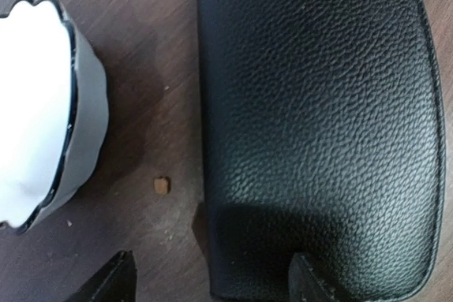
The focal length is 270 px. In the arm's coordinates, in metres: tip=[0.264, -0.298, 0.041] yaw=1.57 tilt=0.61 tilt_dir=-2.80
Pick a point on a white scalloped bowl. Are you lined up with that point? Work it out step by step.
White scalloped bowl: at (31, 110)
Where the gripper would land if lowered vertically: (220, 256)
Offset right in the picture ≈ -0.088 m
Offset up in the picture ≈ 0.064 m
Picture right, in the arm's axes = (cos(yaw), sin(yaw)) = (cos(1.57), sin(1.57)) = (0.001, 1.000)
Picture up, in the arm's axes = (-sin(yaw), cos(yaw)) = (-1.000, 0.001)
Move = offset right · picture right + offset up · picture up = -0.088 · (0.001, 1.000) + 0.064 · (-1.000, 0.001) = (-0.064, -0.088) m
New position = tip + move = (0.264, -0.298) + (-0.064, -0.088) = (0.200, -0.386) m
Length of the move = √((-0.064)² + (-0.088)²) = 0.109 m
Lined up (within 0.02 m)? 0.109 ≥ 0.02, so no
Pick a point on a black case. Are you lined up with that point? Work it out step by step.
Black case: at (322, 102)
Where the gripper would land if lowered vertically: (220, 256)
Offset right in the picture ≈ 0.043 m
Offset up in the picture ≈ 0.065 m
Picture right, in the arm's axes = (cos(yaw), sin(yaw)) = (cos(1.57), sin(1.57)) = (0.001, 1.000)
Picture up, in the arm's axes = (-sin(yaw), cos(yaw)) = (-1.000, 0.001)
Move = offset right · picture right + offset up · picture up = 0.043 · (0.001, 1.000) + 0.065 · (-1.000, 0.001) = (-0.065, 0.043) m
New position = tip + move = (0.264, -0.298) + (-0.065, 0.043) = (0.199, -0.255) m
Length of the move = √((-0.065)² + 0.043²) = 0.078 m
Lined up (within 0.02 m)? 0.078 ≥ 0.02, so no
